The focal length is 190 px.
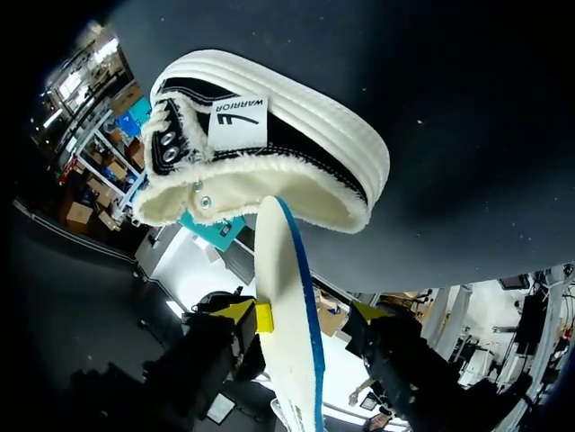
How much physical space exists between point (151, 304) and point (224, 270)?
5.930 ft

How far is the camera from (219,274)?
10.268ft

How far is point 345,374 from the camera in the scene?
253.2cm

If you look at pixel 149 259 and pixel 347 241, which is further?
pixel 149 259

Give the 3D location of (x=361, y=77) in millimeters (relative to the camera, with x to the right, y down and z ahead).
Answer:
(33, -81, 73)

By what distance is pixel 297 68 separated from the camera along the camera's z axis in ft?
0.286

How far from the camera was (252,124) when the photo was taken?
0.087 m

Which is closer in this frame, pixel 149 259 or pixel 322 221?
pixel 322 221

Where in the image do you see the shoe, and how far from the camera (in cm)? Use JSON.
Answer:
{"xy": [261, 153], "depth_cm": 8.9}

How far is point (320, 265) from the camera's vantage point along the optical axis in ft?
1.767

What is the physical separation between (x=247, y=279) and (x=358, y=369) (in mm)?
2549

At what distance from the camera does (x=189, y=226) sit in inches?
16.40

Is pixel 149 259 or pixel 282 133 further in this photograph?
pixel 149 259

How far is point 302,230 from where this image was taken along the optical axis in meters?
0.361

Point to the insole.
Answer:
(289, 307)

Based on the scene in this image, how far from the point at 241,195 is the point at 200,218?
43 millimetres

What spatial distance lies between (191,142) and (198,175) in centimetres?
2.3

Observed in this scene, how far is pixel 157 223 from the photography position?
12.4 centimetres

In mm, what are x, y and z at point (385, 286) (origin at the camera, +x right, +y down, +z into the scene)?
(171, 113, 336)
